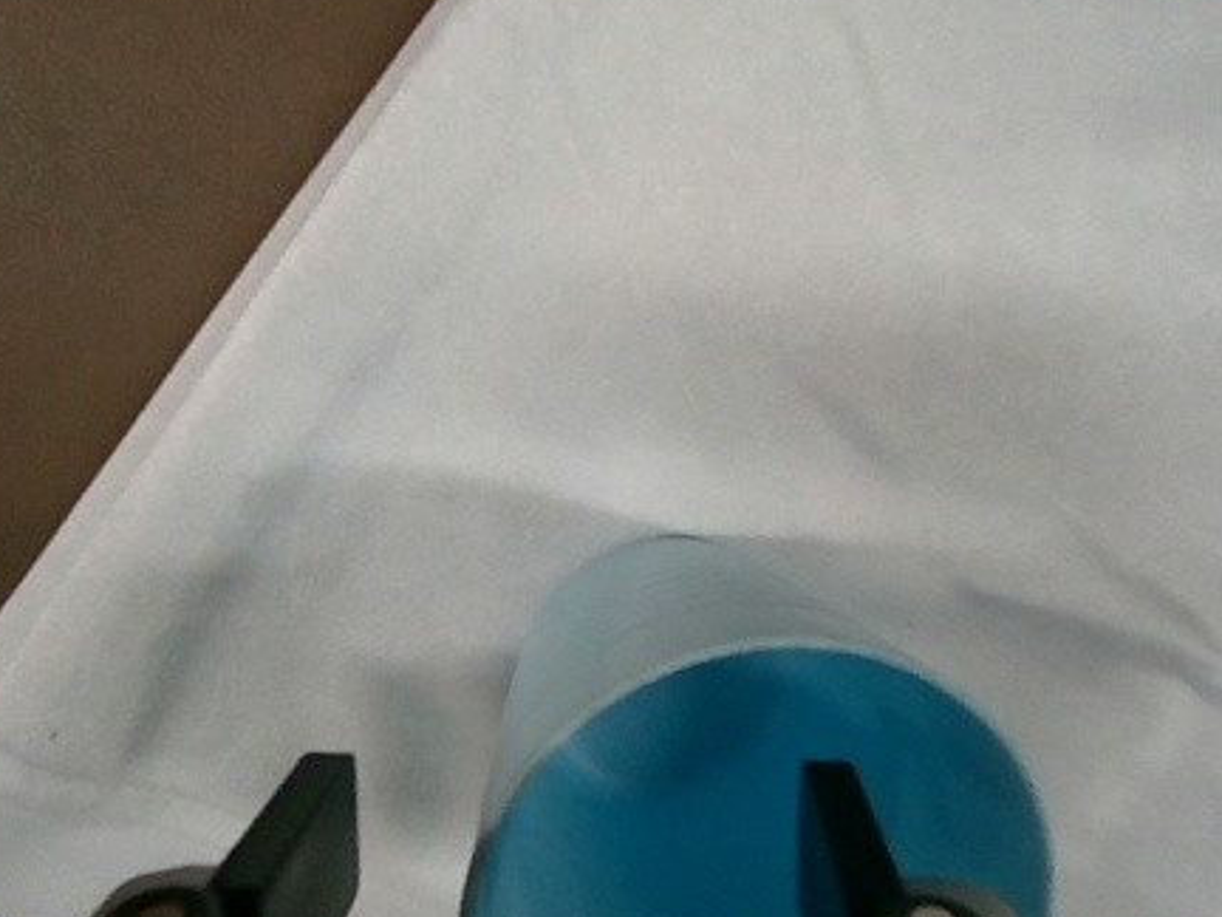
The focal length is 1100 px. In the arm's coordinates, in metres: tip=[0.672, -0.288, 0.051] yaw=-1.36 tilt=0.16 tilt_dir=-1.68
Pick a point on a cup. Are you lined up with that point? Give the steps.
Cup: at (751, 867)
Where the gripper would land: (551, 702)
Offset right in the picture ≈ 0.031 m
Offset up in the picture ≈ -0.018 m
Picture right, in the arm's axes = (cos(yaw), sin(yaw)) = (cos(-1.36), sin(-1.36)) = (0.209, -0.978)
Picture up, in the arm's axes = (-sin(yaw), cos(yaw)) = (0.978, 0.209)
Move = offset right × picture right + offset up × picture up = 0.031 × (0.209, -0.978) + (-0.018) × (0.978, 0.209) = (-0.011, -0.034) m
Goal = tip + move = (0.672, -0.288) + (-0.011, -0.034) = (0.661, -0.322) m
Length of the move = √((-0.011)² + (-0.034)²) = 0.036 m
Lined up (within 0.02 m)? 0.036 ≥ 0.02, so no
